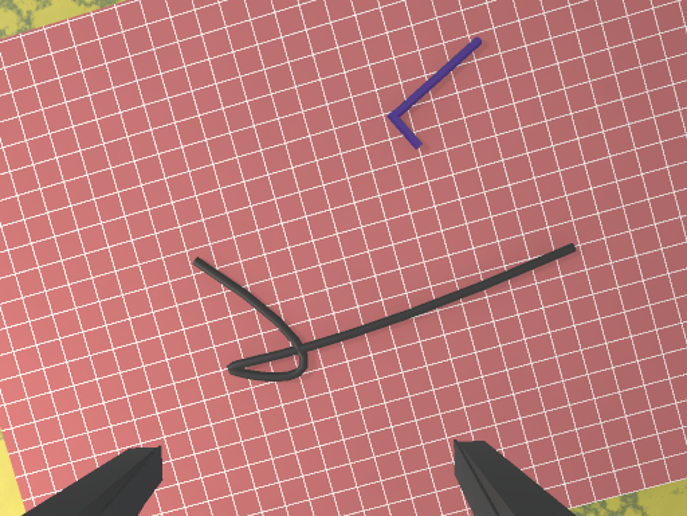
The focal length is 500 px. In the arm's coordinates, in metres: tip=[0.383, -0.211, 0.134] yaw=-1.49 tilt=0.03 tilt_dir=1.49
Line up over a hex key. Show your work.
Hex key: at (426, 89)
Going straight down, the gripper lands at: (340, 321)
Gap right in the picture: about 0.062 m
Gap up in the picture: about 0.163 m
Picture right, in the arm's axes = (cos(yaw), sin(yaw)) = (cos(-1.49), sin(-1.49)) = (0.081, -0.997)
Picture up, in the arm's axes = (-sin(yaw), cos(yaw)) = (0.997, 0.081)
Move = gap right * picture right + gap up * picture up = 0.062 * (0.081, -0.997) + 0.163 * (0.997, 0.081) = (0.168, -0.049) m
Goal = tip + move = (0.383, -0.211) + (0.168, -0.049) = (0.551, -0.260) m
Distance to move = sqrt(0.168^2 + (-0.049)^2) = 0.175 m
Lined up already (within 0.02 m)? 0.175 >= 0.02, so no
